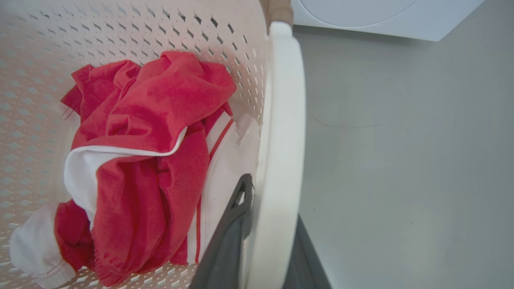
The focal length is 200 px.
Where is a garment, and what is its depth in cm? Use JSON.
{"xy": [150, 107], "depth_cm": 14.0}
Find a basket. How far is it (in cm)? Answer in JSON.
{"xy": [61, 34], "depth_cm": 16.4}
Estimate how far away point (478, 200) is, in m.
0.187
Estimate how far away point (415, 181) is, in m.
0.200
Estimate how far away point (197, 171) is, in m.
0.167
